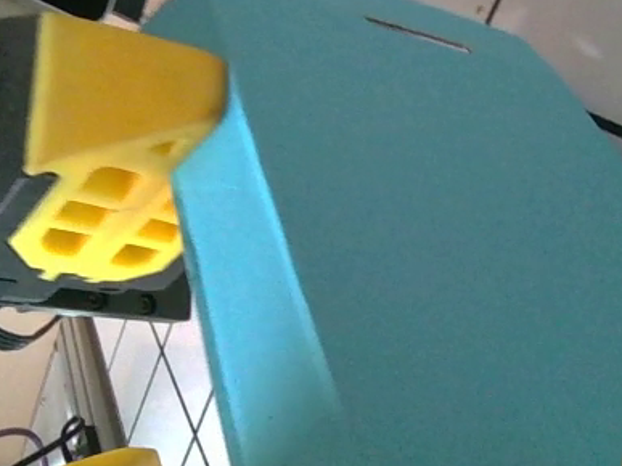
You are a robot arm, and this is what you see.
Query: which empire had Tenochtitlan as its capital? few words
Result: The Aztec Empire
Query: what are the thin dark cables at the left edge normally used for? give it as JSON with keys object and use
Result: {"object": "cable", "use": "carrying power or signals between devices"}
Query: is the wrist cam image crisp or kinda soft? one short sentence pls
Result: It's kind of soft and grainy, with little fine detail.
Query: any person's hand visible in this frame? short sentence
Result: No, there's no hand in view.
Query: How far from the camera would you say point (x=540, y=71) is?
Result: 0.214 m
